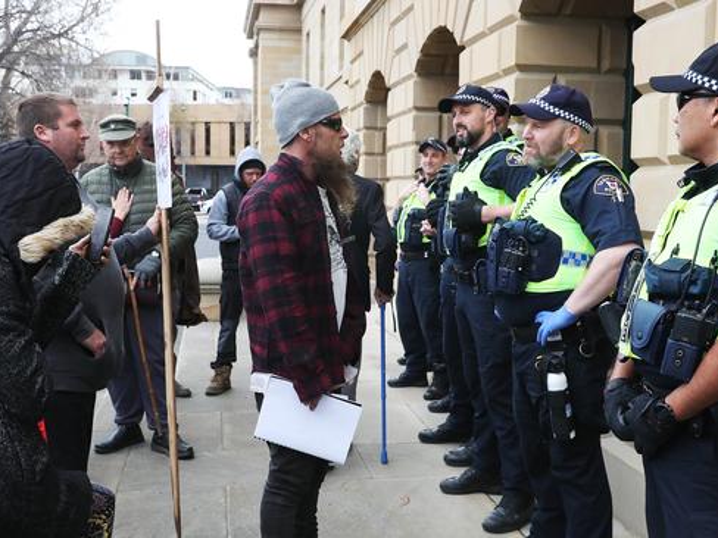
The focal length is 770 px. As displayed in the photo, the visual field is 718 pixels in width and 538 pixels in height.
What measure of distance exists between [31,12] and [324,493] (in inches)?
958

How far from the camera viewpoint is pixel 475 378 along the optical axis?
15.2 feet

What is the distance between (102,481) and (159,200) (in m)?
1.91

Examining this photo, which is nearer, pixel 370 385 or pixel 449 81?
pixel 370 385

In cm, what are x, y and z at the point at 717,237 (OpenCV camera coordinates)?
(99, -9, 212)

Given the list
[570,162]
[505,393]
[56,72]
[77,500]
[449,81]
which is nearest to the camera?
[77,500]

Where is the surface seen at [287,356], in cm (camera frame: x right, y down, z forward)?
(-26, 32, 287)

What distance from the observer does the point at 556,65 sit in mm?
6246

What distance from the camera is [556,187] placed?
3220 mm

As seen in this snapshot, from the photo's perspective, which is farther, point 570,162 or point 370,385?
point 370,385

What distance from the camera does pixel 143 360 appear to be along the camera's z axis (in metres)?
5.05

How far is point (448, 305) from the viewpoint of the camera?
5.31 meters

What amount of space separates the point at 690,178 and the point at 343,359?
4.95ft

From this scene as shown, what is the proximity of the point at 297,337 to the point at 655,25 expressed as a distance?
272 cm

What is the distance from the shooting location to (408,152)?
10514 mm

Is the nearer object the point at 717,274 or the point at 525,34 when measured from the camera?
the point at 717,274

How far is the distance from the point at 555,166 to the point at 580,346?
80 centimetres

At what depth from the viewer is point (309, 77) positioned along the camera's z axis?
25.3 metres

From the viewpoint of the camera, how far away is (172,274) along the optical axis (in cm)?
527

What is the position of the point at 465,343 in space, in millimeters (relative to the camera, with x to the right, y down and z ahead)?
(637, 444, 4596)

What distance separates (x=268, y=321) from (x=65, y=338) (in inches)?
35.8

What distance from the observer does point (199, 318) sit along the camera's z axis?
5.78m

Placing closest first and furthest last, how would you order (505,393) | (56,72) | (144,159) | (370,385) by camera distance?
(505,393) → (144,159) → (370,385) → (56,72)
